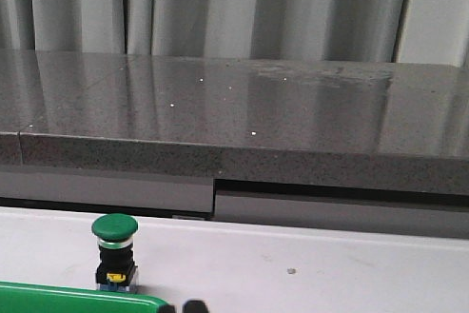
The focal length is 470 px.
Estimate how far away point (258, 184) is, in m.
0.545
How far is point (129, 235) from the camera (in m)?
0.385
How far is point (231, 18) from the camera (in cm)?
111.1
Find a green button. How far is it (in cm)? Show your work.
Pixel: (113, 226)
Endpoints: (91, 227), (137, 227)
Apparent size = 137 - 91 = 46 px
Actual size: about 3.7 cm
Depth = focal length * actual size / apparent size = 470 * 3.7 / 46 = 37.8 cm
